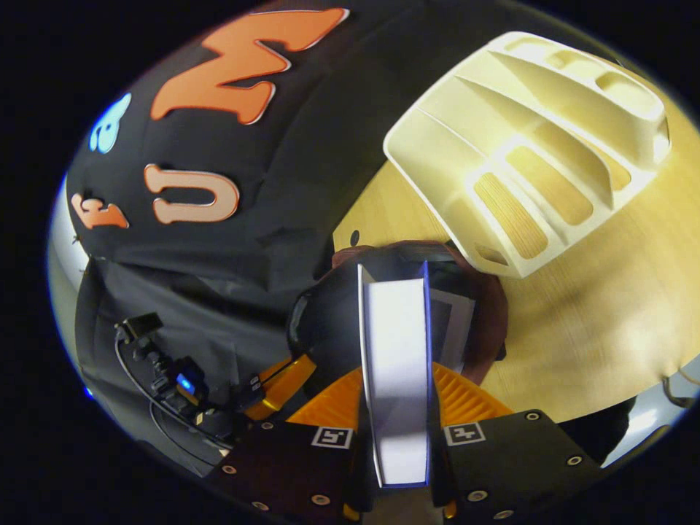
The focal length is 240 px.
Input: the spot at (316, 104) vs the spot at (425, 109), which is further away
a: the spot at (316, 104)
b: the spot at (425, 109)
Output: a
Input: Which one is more distant from the lens: the spot at (505, 238) or the spot at (401, 402)?
a: the spot at (401, 402)
b: the spot at (505, 238)
Output: b
Input: So how far is the spot at (316, 104) from the spot at (320, 121)?
a: 16.5 centimeters
b: 9.4 centimeters
c: 5.4 centimeters
d: 3.1 centimeters
Output: c
Input: Can you tell how far the spot at (320, 121) is from the camera?
a: 78.3 centimeters
b: 44.7 centimeters
Output: b
Input: Distance of the spot at (386, 236) from the lens?
a: 59.5 centimeters
b: 127.6 centimeters
Output: a
Input: Quick one: depth of the spot at (327, 123)?
a: 45.8 centimeters
b: 24.8 centimeters
Output: a
